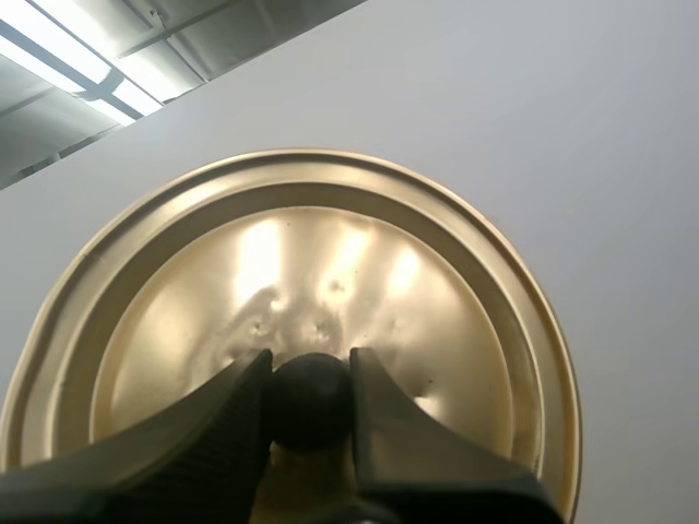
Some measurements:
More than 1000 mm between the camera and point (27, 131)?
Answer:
yes
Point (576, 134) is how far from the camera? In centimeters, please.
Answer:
27.4
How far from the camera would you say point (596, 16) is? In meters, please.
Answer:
0.294
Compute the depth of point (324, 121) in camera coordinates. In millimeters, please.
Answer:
283
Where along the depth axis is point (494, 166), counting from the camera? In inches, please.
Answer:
10.7
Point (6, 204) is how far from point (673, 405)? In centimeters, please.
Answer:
42.1
